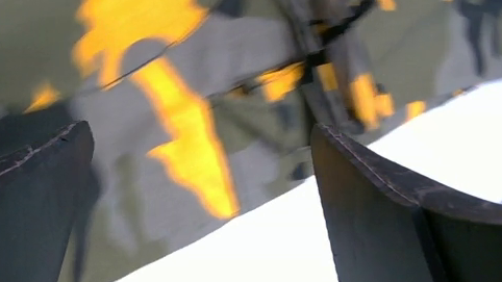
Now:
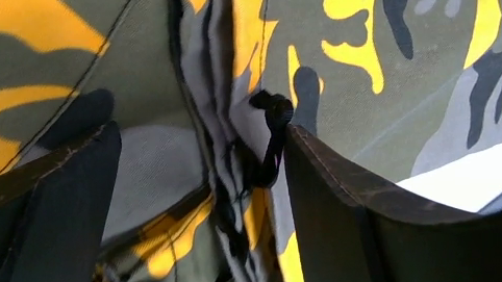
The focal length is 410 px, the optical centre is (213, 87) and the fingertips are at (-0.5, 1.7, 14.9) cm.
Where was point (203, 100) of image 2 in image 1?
[287, 3]
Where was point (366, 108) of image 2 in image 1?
[385, 19]
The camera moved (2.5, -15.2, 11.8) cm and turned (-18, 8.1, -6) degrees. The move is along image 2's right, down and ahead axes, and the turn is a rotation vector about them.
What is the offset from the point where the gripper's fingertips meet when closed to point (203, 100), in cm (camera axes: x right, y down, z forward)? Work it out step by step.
Match in image 1: (287, 3)
Lens distortion: small
With the camera's turn undone = (287, 3) rotated by (18, -8.1, 6) degrees = (250, -136)
Disparity in y = -136 - 100 = -236 px
Pixels from centre = -136 - 87 = -223 px
Depth = (focal length * move down - pixels from centre * move ahead) / disparity = (410 * (-15.2) - (-223) * 11.8) / (-236) = (-6232 - (-2631.4)) / (-236) = -3600.6 / (-236) = 15.3 cm
Right of the camera = (x - centre x) * depth / focal length = (203 - 213) * 15.3 / 410 = -0.4 cm
Down from the camera = (y - centre y) * depth / focal length = (100 - 87) * 15.3 / 410 = 0.5 cm
Offset = (right, down, depth) - fingertips = (-0.4, 0.5, 15.3) - (-0.5, 1.7, 14.9) = (0.1, -1.2, 0.4) cm
If I closed now, would that point be between the fingertips? maybe
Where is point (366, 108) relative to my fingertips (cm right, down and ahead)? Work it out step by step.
Match in image 1: (385, 19)
Lens distortion: small
With the camera's turn undone = (385, 19) rotated by (18, -8.1, 6) degrees = (347, -101)
Disparity in y = -101 - 108 = -209 px
Pixels from centre = -101 - 87 = -188 px
Depth = (focal length * move down - pixels from centre * move ahead) / disparity = (410 * (-15.2) - (-188) * 11.8) / (-209) = (-6232 - (-2218.4)) / (-209) = -4013.6 / (-209) = 19.2 cm
Right of the camera = (x - centre x) * depth / focal length = (366 - 213) * 19.2 / 410 = 7.2 cm
Down from the camera = (y - centre y) * depth / focal length = (108 - 87) * 19.2 / 410 = 1.0 cm
Offset = (right, down, depth) - fingertips = (7.2, 1.0, 19.2) - (-0.5, 1.7, 14.9) = (7.7, -0.7, 4.3) cm
If I closed now, would that point be between the fingertips? no
